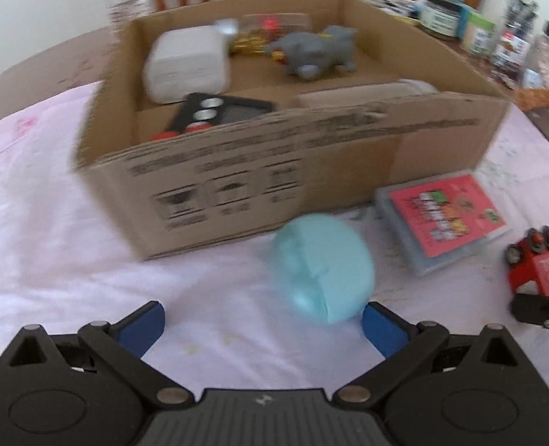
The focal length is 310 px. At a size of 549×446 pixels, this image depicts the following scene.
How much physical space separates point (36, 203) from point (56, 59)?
374 millimetres

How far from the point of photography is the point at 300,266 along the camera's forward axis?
0.14m

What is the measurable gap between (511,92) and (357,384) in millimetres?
487

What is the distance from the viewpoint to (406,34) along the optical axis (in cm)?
22.5

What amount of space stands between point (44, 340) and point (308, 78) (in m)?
0.25

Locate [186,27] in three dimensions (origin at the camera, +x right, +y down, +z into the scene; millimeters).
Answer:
(-90, -207, 267)

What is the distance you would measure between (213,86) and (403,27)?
0.600 ft

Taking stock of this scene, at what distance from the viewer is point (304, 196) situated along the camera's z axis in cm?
16.0

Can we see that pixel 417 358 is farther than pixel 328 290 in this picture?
No

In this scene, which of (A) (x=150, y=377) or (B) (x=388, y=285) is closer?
(A) (x=150, y=377)

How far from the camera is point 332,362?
5.36 inches

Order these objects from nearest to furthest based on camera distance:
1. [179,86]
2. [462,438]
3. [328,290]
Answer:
[462,438] < [328,290] < [179,86]

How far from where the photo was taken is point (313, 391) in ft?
0.20

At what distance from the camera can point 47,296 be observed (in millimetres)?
144

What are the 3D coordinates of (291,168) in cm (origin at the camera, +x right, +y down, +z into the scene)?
(0.8, -2.5, 14.0)

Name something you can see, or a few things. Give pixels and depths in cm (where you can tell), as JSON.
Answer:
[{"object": "cardboard box", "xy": [308, 152], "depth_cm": 13.5}, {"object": "red label", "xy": [443, 218], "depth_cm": 15.8}, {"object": "red toy engine", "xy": [535, 272]}, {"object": "black timer", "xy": [217, 112], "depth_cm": 20.0}, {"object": "grey toy animal", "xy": [317, 52], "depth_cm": 22.1}, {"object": "white bottle", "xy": [184, 63], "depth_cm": 19.8}]

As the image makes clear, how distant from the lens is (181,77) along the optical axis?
0.20 m

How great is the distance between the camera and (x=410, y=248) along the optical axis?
149 millimetres
